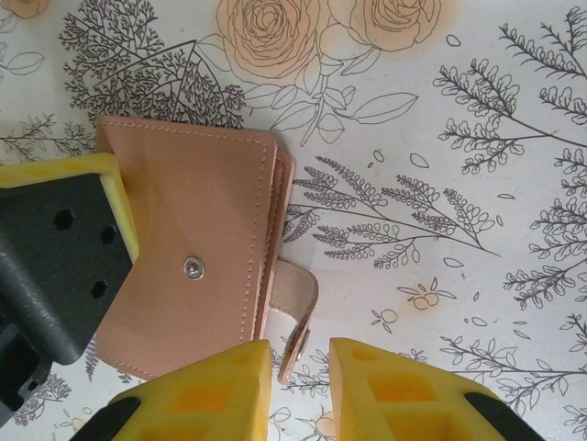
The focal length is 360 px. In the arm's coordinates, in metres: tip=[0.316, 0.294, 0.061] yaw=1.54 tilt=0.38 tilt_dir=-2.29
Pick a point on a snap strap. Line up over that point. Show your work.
Snap strap: at (295, 304)
Where the gripper would land: (334, 289)
Gap right in the image ≈ -0.015 m
Gap up in the image ≈ -0.007 m
Image right, in the arm's axes = (cos(yaw), sin(yaw)) = (cos(1.54), sin(1.54)) = (0.031, 1.000)
Image up, in the arm's axes = (-sin(yaw), cos(yaw)) = (-1.000, 0.031)
Move = gap right * image right + gap up * image up = -0.015 * (0.031, 1.000) + (-0.007) * (-1.000, 0.031) = (0.007, -0.015) m
Goal = tip + move = (0.316, 0.294) + (0.007, -0.015) = (0.323, 0.279) m
Length of the move = sqrt(0.007^2 + (-0.015)^2) = 0.017 m
Lined up before the move (within 0.02 m)? 0.017 < 0.02, so yes
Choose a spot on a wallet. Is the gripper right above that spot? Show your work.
Wallet: at (202, 212)
Where the gripper would land: (334, 289)
Gap right in the image ≈ -0.045 m
Gap up in the image ≈ 0.031 m
Image right, in the arm's axes = (cos(yaw), sin(yaw)) = (cos(1.54), sin(1.54)) = (0.031, 1.000)
Image up, in the arm's axes = (-sin(yaw), cos(yaw)) = (-1.000, 0.031)
Move = gap right * image right + gap up * image up = -0.045 * (0.031, 1.000) + 0.031 * (-1.000, 0.031) = (-0.032, -0.044) m
Goal = tip + move = (0.316, 0.294) + (-0.032, -0.044) = (0.284, 0.250) m
Length of the move = sqrt((-0.032)^2 + (-0.044)^2) = 0.054 m
Lined up (within 0.02 m)? 0.054 >= 0.02, so no
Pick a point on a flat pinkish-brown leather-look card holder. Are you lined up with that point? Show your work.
Flat pinkish-brown leather-look card holder: at (197, 248)
Where the gripper would land: (334, 289)
Gap right in the image ≈ -0.048 m
Gap up in the image ≈ 0.018 m
Image right, in the arm's axes = (cos(yaw), sin(yaw)) = (cos(1.54), sin(1.54)) = (0.031, 1.000)
Image up, in the arm's axes = (-sin(yaw), cos(yaw)) = (-1.000, 0.031)
Move = gap right * image right + gap up * image up = -0.048 * (0.031, 1.000) + 0.018 * (-1.000, 0.031) = (-0.019, -0.047) m
Goal = tip + move = (0.316, 0.294) + (-0.019, -0.047) = (0.297, 0.247) m
Length of the move = sqrt((-0.019)^2 + (-0.047)^2) = 0.051 m
Lined up (within 0.02 m)? 0.051 >= 0.02, so no
